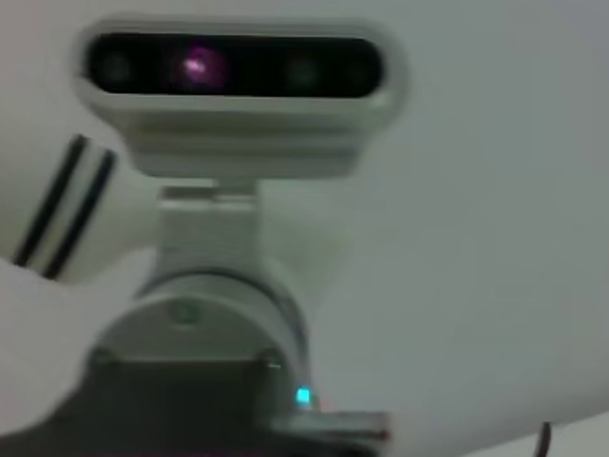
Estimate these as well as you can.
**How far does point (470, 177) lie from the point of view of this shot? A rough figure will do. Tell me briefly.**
31 inches.

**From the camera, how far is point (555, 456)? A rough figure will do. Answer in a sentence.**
I'd say 30 inches.

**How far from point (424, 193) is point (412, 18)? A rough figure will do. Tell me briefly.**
Estimated: 5 inches.

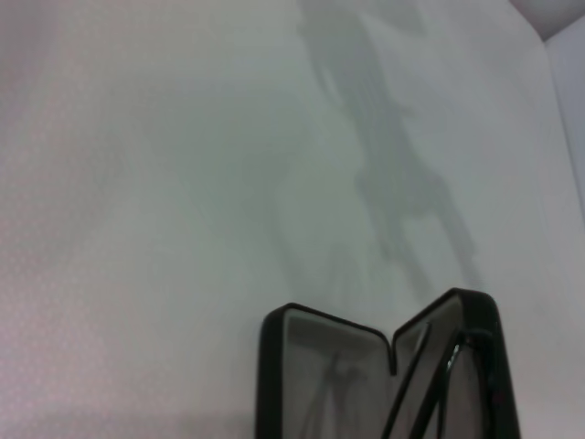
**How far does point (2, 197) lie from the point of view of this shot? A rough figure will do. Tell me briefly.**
6 inches.

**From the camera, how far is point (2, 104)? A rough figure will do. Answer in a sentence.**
I'd say 7 inches.

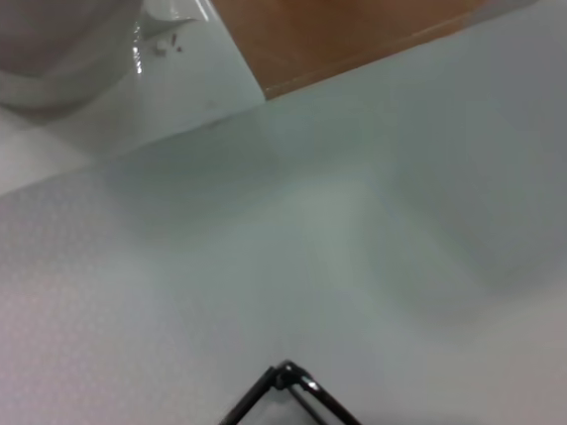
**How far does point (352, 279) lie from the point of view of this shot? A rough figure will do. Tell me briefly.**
9 inches.

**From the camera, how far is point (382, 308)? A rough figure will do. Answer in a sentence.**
I'd say 9 inches.

